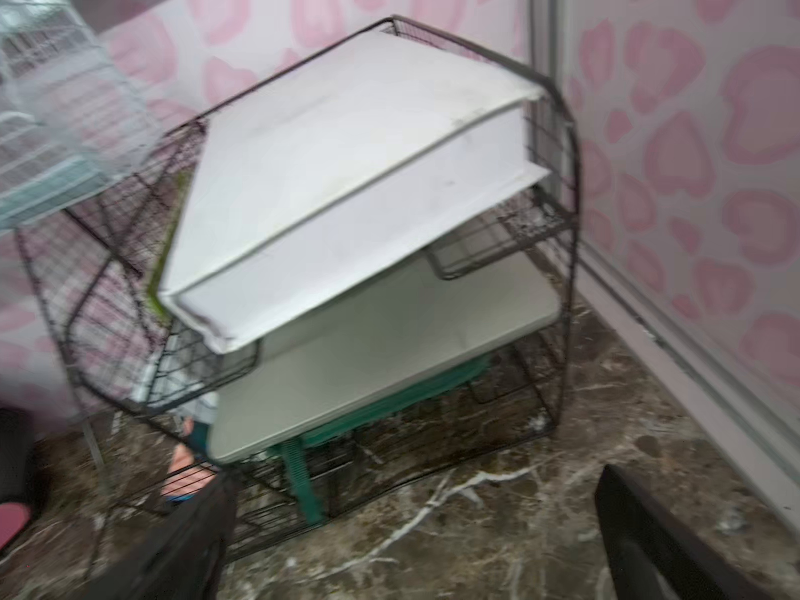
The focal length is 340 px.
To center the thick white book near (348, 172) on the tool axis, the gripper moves 2.7 centimetres to the left and 6.9 centimetres up.
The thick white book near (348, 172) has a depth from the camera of 14.5 centimetres.
